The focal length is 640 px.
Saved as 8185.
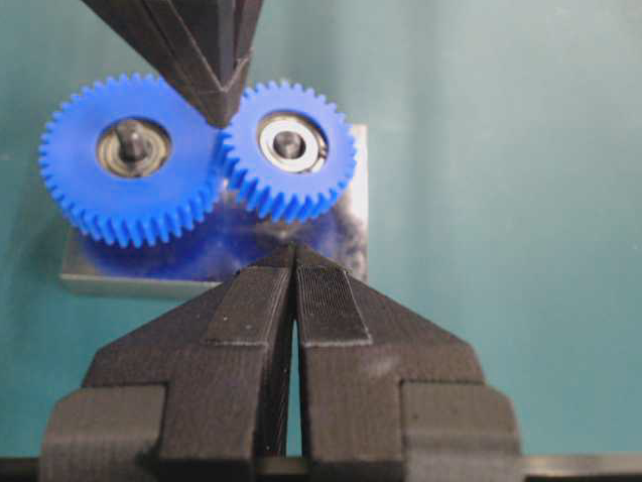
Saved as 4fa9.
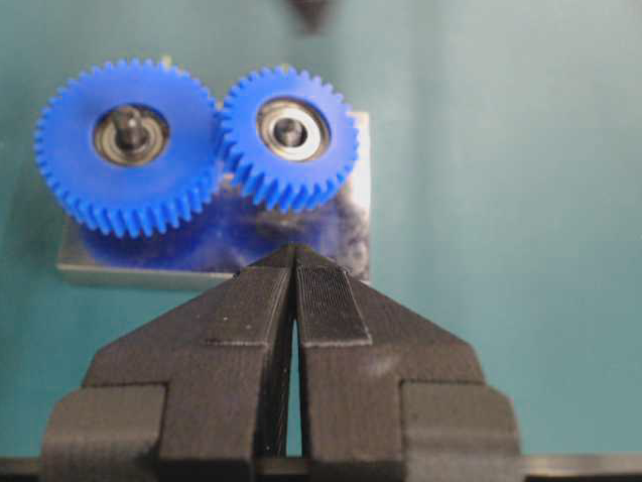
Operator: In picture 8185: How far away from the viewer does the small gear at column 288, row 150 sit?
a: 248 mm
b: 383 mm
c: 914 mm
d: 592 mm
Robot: a
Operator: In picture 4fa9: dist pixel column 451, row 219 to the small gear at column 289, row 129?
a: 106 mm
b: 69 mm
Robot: a
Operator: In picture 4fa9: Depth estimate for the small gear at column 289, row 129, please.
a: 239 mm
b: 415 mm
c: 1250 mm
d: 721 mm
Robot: a
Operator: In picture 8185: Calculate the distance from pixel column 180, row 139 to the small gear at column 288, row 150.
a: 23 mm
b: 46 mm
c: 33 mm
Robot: b
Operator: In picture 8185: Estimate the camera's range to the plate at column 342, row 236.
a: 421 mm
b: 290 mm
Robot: b
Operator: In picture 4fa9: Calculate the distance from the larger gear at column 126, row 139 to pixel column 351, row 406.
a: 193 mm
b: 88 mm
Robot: a
